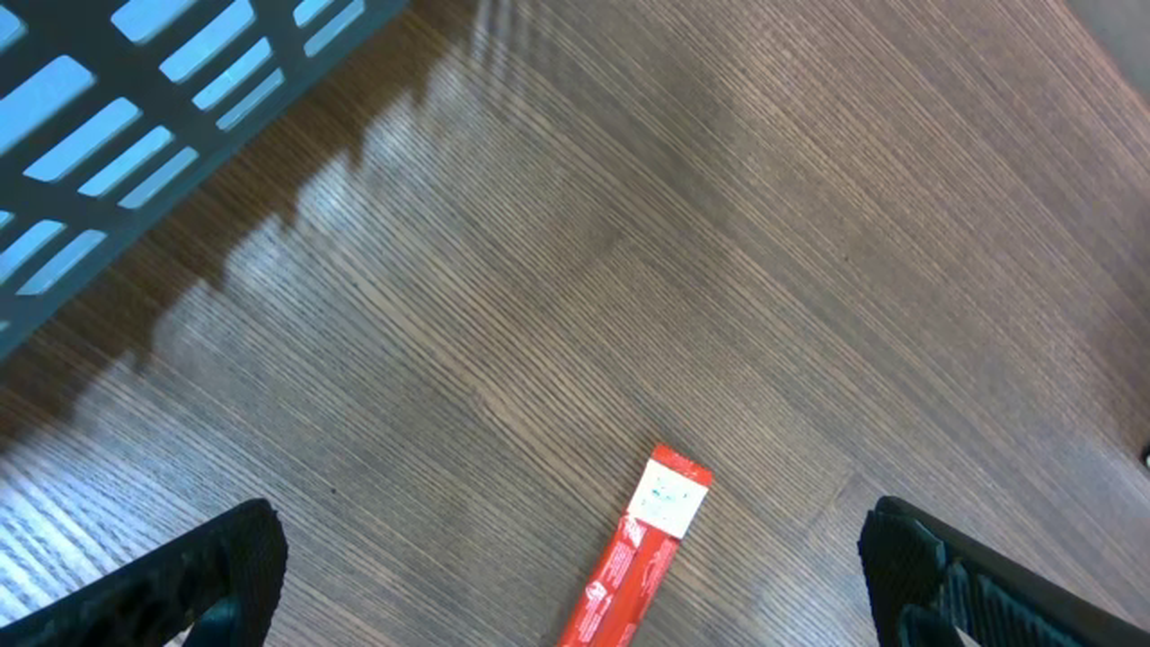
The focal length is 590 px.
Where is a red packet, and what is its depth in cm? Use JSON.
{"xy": [672, 487], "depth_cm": 25.5}
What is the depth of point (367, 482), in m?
0.23
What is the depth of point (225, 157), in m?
0.22
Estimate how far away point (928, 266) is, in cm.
29.7
